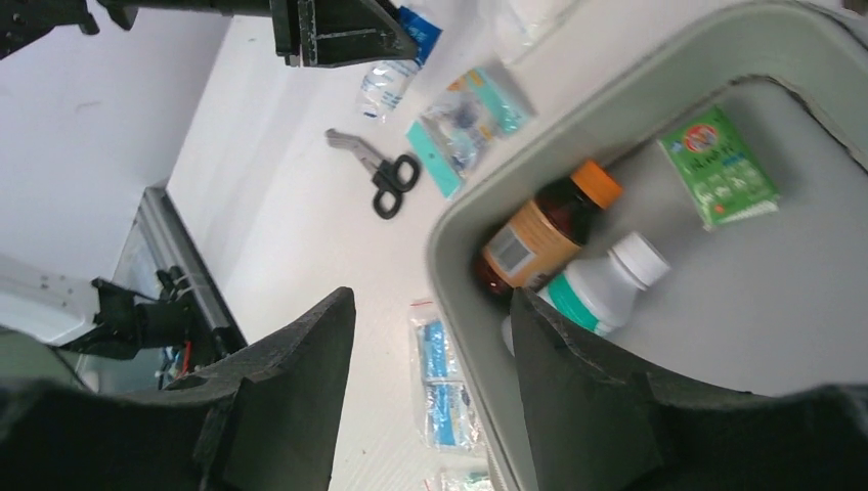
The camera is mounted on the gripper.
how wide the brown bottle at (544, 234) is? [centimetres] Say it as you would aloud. Four centimetres
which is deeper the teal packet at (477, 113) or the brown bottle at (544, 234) The teal packet
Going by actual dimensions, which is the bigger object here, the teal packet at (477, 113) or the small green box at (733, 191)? The teal packet
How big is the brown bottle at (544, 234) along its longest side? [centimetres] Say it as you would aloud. Ten centimetres
